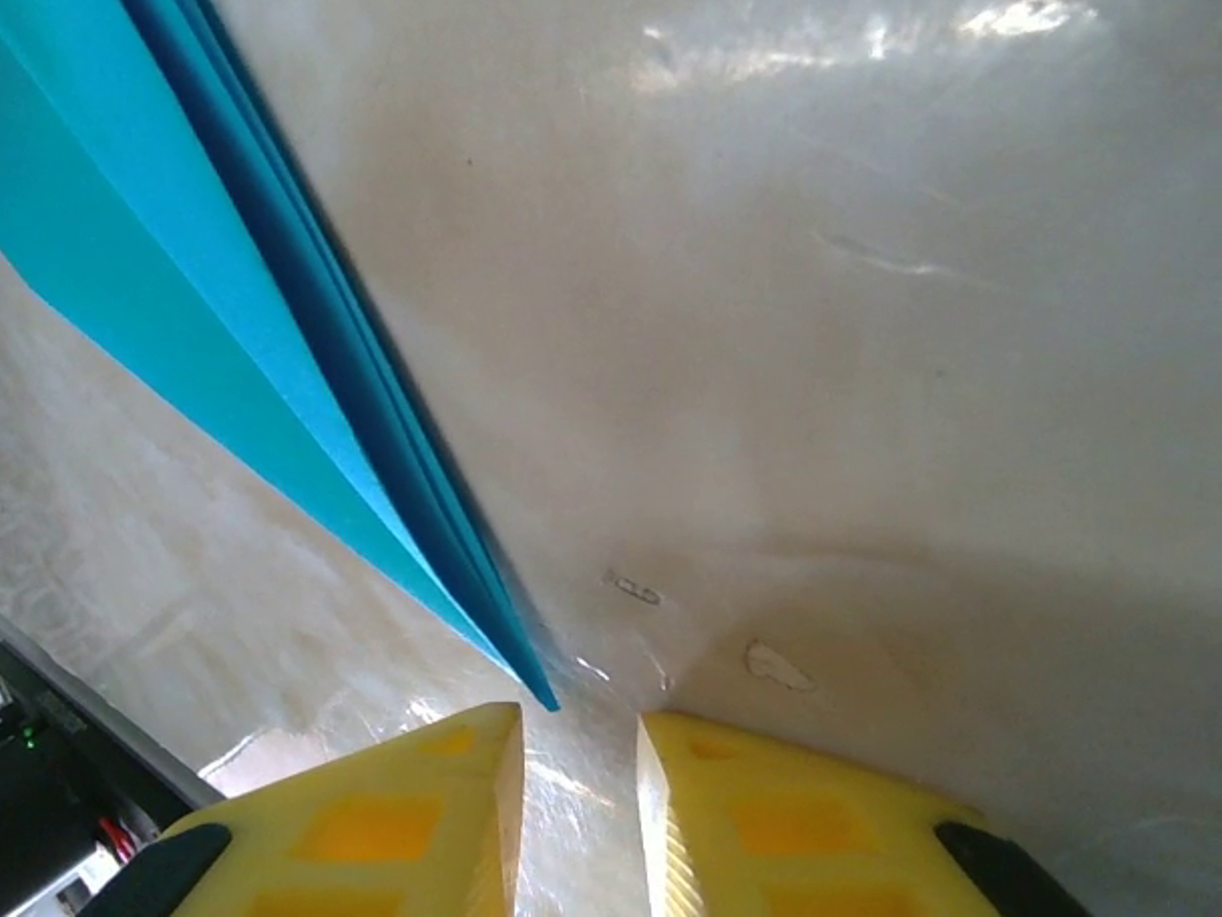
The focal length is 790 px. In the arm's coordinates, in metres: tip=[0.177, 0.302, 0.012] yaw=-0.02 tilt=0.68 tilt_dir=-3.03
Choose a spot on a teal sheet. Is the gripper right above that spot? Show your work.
Teal sheet: pixel (107, 141)
Spot straight below the gripper: (603, 721)
Error right in the image: about -0.083 m
Error up in the image: about 0.058 m
Image right, in the arm's axes = (cos(yaw), sin(yaw)) = (cos(-0.02), sin(-0.02)) = (1.000, -0.020)
Image up, in the arm's axes = (-sin(yaw), cos(yaw)) = (0.020, 1.000)
Move = error right * image right + error up * image up = -0.083 * (1.000, -0.020) + 0.058 * (0.020, 1.000) = (-0.082, 0.060) m
Target = tip + move = (0.177, 0.302) + (-0.082, 0.060) = (0.095, 0.362) m
Distance to move = sqrt((-0.082)^2 + 0.060^2) = 0.102 m
Lined up (within 0.02 m)? 0.102 >= 0.02, so no
